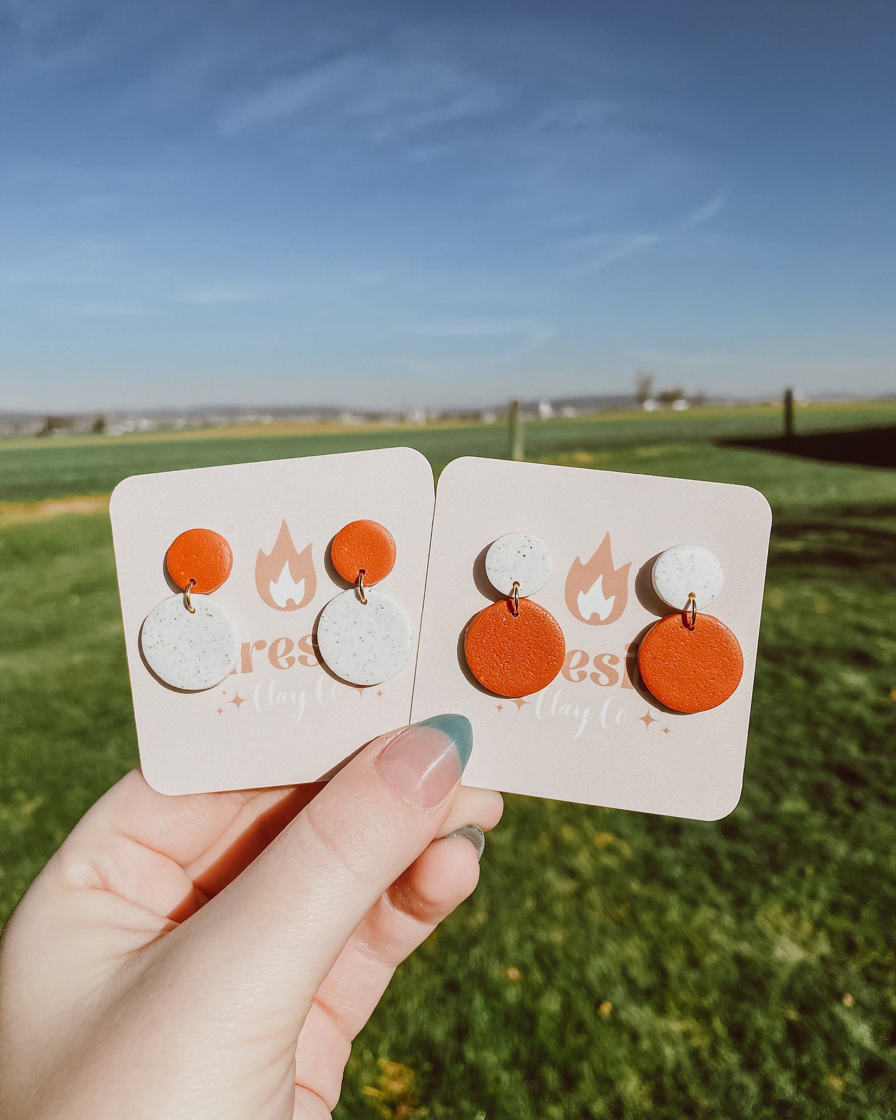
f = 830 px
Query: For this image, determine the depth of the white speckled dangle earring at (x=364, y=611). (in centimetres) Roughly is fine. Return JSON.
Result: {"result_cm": 15}
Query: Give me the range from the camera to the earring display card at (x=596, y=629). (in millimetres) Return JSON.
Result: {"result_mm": 149}
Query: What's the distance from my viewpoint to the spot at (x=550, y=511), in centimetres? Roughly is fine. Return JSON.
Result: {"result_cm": 15}
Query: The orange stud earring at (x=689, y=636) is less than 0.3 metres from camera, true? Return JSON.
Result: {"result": true}
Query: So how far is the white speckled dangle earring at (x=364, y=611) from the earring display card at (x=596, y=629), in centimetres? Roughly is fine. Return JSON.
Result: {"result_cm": 4}
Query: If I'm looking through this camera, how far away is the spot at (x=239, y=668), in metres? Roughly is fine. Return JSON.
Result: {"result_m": 0.15}
